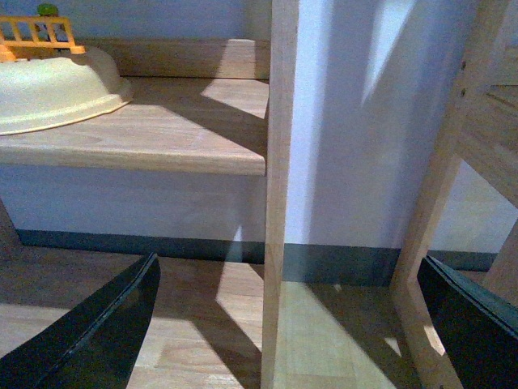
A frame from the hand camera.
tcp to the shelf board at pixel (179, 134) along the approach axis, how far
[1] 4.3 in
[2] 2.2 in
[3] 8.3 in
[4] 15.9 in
3
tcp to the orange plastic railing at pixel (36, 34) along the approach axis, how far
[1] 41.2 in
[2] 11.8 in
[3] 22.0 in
2
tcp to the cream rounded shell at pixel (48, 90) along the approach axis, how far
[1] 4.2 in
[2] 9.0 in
2
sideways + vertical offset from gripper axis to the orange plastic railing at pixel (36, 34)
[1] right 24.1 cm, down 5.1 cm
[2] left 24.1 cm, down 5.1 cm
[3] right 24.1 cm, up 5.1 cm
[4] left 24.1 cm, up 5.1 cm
4
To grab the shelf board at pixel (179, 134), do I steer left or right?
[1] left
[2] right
1
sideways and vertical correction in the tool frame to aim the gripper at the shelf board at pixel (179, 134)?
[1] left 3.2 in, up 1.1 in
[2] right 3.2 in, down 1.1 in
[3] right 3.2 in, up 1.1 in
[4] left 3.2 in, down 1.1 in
4
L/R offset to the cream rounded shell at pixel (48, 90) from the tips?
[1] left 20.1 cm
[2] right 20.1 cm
1
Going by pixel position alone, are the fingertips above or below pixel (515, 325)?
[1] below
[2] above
2
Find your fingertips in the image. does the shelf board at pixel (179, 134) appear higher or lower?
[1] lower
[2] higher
2
